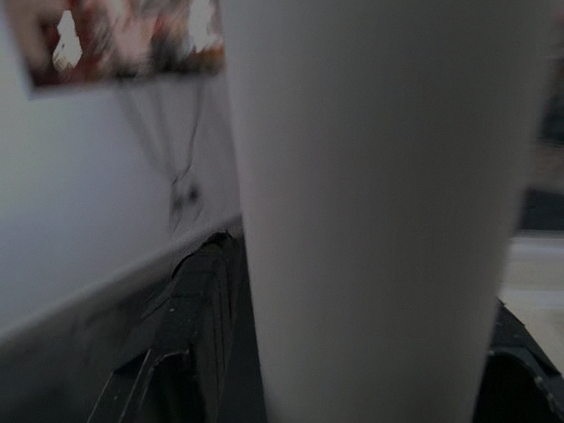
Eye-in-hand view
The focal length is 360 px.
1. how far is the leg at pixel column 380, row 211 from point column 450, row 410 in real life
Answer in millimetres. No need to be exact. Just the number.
40
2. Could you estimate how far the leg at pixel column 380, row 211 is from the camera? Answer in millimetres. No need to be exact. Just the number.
46
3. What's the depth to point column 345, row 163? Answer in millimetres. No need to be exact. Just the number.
44
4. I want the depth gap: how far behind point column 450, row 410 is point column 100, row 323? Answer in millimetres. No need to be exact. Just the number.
327
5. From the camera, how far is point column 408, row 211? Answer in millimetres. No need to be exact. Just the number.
47
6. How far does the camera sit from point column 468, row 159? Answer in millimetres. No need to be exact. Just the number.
45
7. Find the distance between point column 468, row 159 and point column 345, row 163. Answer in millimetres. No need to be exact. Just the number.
16
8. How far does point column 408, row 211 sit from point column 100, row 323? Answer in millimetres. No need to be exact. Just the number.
424
